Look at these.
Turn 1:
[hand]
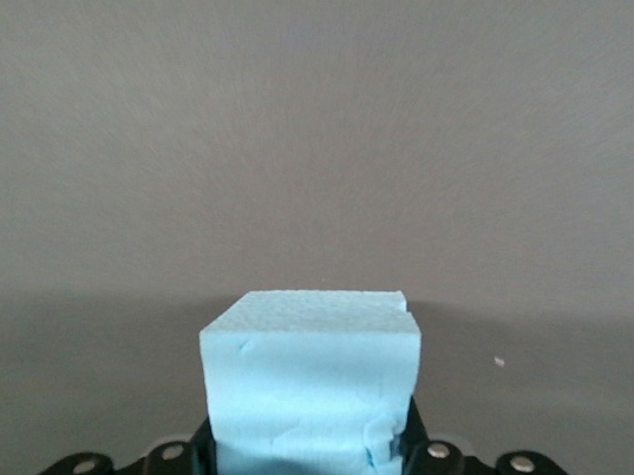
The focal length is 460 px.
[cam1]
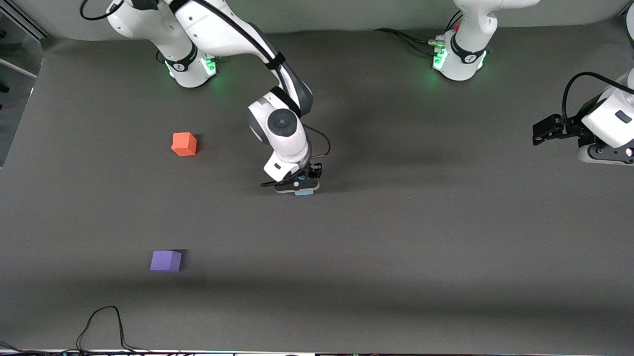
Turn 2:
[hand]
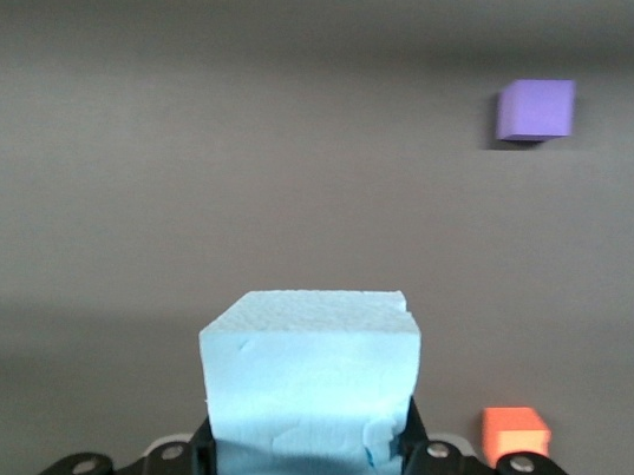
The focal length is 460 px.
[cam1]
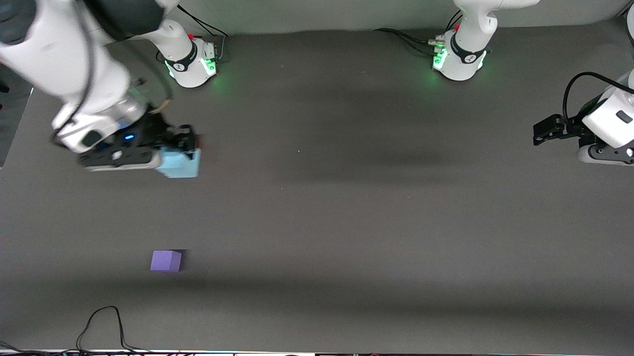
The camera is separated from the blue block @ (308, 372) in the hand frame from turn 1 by 5.2 inches.
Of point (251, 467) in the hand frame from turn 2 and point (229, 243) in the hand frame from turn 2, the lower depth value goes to point (251, 467) in the hand frame from turn 2.
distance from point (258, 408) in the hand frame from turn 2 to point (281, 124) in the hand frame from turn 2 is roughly 19.3 inches
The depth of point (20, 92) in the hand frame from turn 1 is 8.4 inches.
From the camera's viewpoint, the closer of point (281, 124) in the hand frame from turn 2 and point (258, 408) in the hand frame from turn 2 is point (258, 408) in the hand frame from turn 2.
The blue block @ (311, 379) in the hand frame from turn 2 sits 5.1 inches from the camera.
